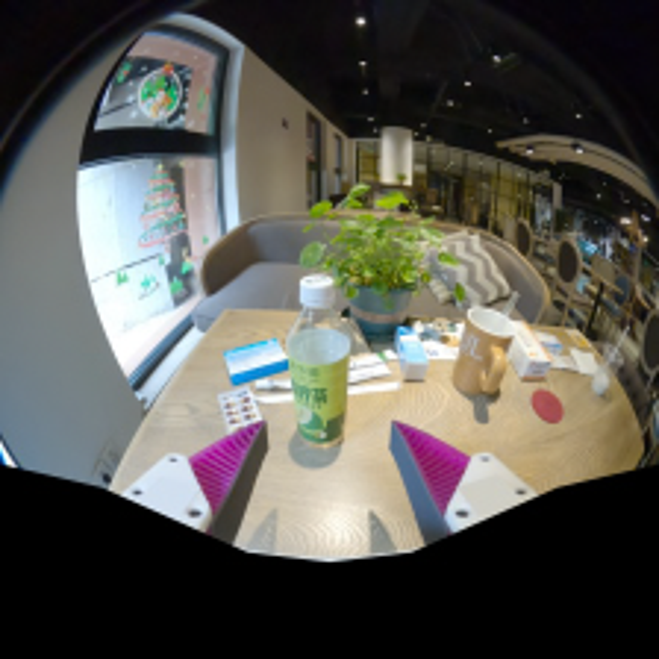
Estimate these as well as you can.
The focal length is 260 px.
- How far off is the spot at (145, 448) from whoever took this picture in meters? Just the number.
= 0.272
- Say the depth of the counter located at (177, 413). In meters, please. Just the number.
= 0.342
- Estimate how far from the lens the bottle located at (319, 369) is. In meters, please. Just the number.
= 0.238
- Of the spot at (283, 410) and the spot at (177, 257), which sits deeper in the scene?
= spot at (177, 257)
